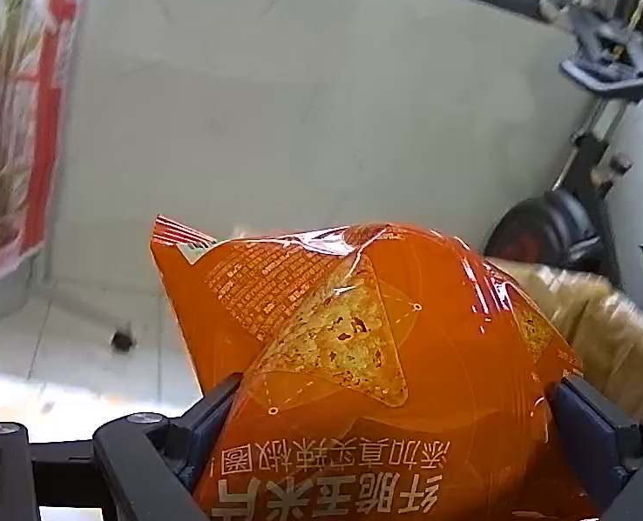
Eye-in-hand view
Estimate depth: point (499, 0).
That's 68 in.

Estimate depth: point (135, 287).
That's 69 in.

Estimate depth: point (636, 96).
That's 51 in.

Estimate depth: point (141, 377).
That's 56 in.

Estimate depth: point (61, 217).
That's 65 in.

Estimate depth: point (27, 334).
That's 57 in.

